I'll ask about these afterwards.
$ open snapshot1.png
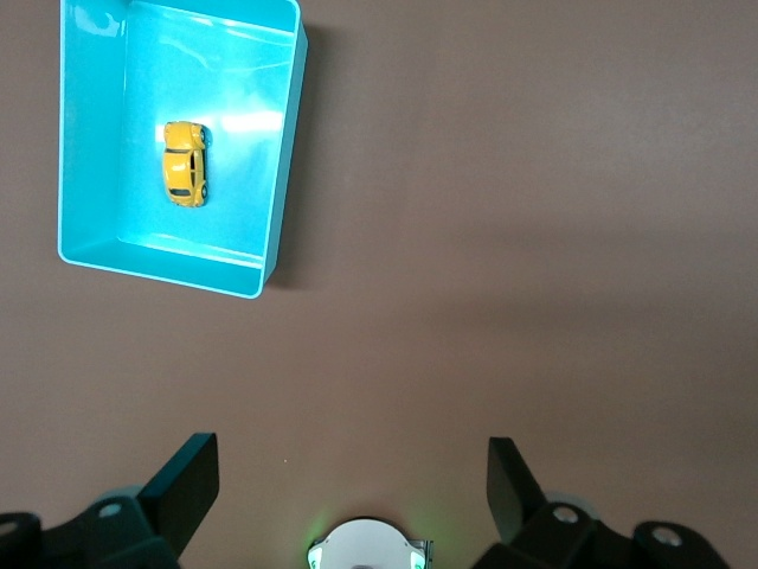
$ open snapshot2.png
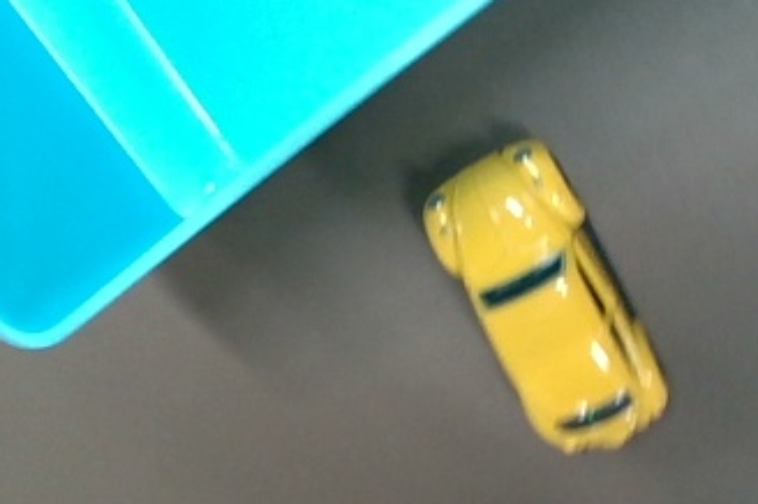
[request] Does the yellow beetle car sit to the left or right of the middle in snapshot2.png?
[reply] right
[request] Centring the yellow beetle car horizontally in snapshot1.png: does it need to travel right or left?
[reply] right
